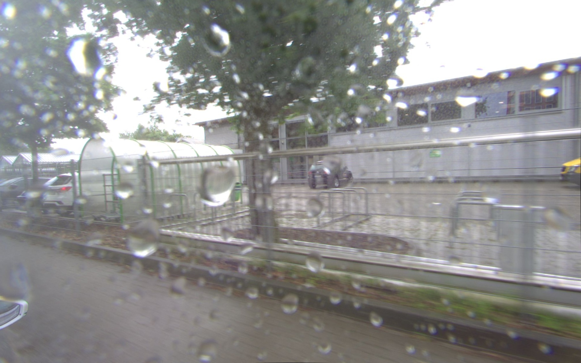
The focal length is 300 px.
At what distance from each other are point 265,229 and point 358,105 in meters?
2.04

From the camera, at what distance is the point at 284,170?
3601 millimetres

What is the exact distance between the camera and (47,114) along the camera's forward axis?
850cm

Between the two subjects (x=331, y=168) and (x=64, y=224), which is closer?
(x=331, y=168)

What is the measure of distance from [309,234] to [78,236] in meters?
4.85

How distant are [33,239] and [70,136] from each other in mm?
5219

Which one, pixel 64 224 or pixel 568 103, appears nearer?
pixel 64 224

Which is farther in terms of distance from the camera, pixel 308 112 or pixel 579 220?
pixel 308 112

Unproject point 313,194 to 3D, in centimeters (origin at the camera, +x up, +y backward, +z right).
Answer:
(-8, -321, 25)

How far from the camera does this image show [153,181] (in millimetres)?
4795

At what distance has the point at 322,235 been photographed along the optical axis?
576 cm

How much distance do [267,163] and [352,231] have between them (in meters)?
3.87

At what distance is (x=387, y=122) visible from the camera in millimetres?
5279

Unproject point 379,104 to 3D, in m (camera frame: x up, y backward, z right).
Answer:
(0.80, -2.98, 0.89)

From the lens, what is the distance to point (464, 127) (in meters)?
20.2

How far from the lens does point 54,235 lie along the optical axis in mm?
6608

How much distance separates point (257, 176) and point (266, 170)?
524mm

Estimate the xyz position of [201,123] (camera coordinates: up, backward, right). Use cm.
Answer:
(677, -3299, -988)

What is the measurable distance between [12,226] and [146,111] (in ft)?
22.8

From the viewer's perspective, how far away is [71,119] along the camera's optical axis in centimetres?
864

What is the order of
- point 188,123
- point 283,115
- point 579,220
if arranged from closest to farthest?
point 579,220 → point 188,123 → point 283,115

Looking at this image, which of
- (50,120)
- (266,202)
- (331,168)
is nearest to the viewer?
(331,168)

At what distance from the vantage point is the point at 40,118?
30.9ft
